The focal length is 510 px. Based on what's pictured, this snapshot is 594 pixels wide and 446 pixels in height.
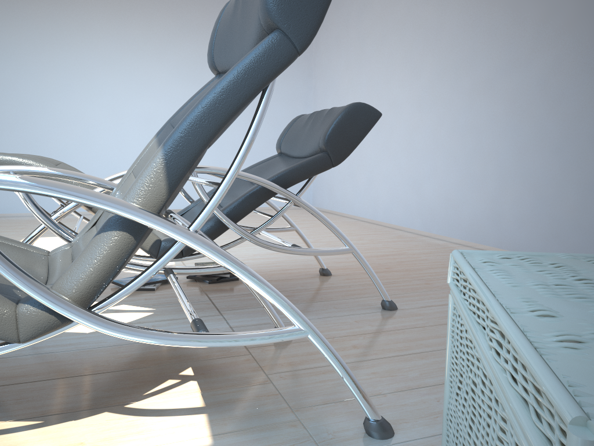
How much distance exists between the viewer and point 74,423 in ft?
4.44

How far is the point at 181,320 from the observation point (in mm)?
2234

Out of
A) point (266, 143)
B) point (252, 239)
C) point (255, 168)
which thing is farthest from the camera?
point (266, 143)

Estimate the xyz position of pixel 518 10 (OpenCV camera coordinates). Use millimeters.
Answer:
(1564, -1503, 3636)

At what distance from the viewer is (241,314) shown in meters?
2.33

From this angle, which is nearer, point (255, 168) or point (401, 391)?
point (401, 391)

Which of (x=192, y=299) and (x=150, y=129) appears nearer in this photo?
(x=192, y=299)

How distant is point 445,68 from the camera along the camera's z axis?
4432 millimetres

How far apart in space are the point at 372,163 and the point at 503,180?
2.03 m

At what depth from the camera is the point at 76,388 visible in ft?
5.13

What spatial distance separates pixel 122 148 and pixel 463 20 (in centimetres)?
430

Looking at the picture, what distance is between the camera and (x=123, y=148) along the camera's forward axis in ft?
21.3

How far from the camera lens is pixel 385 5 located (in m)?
5.33

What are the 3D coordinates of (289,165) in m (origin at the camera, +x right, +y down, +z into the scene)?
(-0.04, -0.28, 2.48)

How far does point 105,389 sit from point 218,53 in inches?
43.4

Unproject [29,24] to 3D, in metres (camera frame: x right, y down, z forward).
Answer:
(-3.11, -2.31, 5.99)

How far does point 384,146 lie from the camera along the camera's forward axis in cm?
546

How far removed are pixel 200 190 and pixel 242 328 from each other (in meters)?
0.59

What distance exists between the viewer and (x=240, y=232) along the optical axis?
2.12 meters

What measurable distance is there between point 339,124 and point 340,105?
4320mm

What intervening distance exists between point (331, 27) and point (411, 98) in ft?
7.29

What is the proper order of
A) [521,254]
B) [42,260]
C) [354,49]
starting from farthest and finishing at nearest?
[354,49]
[42,260]
[521,254]

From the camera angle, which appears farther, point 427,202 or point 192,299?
point 427,202
